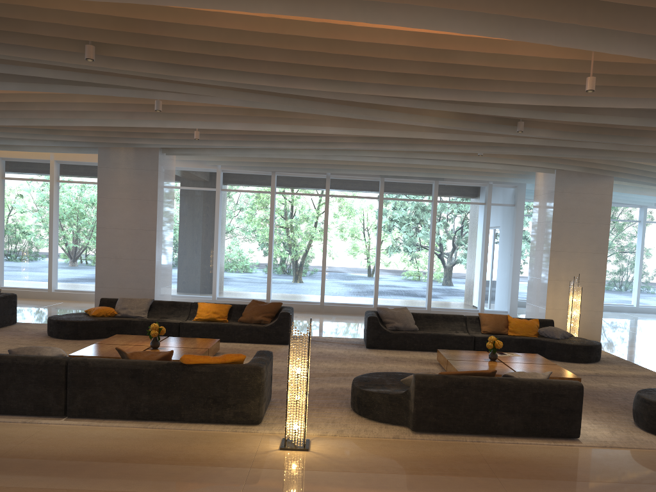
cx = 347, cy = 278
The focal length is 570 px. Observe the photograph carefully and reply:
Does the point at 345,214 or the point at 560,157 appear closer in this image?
the point at 560,157

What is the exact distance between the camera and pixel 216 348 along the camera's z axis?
8616mm

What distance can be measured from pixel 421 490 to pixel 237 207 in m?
11.3

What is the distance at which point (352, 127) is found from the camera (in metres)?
8.68

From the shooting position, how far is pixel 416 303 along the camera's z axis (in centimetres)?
1482

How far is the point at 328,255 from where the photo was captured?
578 inches

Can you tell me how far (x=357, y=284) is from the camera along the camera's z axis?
1476cm

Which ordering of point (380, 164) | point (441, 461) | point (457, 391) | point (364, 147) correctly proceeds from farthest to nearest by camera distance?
point (380, 164)
point (364, 147)
point (457, 391)
point (441, 461)

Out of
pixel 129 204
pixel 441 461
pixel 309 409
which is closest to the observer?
pixel 441 461

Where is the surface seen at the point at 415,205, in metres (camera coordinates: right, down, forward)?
(1.75, -1.88, 14.65)

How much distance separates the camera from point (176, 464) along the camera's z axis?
4547 mm

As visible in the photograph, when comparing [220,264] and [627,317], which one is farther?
[627,317]

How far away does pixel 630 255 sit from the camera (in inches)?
739

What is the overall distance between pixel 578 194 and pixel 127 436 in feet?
33.8

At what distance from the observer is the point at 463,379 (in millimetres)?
5529

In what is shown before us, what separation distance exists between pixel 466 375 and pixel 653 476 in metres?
1.79

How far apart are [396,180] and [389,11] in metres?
10.3

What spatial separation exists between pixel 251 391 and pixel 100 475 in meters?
1.58

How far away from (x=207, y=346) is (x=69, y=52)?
4.18 meters

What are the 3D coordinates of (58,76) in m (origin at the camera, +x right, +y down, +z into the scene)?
(-3.23, -2.26, 6.35)

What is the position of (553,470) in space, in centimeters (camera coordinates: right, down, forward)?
(175, 163, 483)

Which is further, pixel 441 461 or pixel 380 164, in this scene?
pixel 380 164

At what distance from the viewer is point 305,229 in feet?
48.0
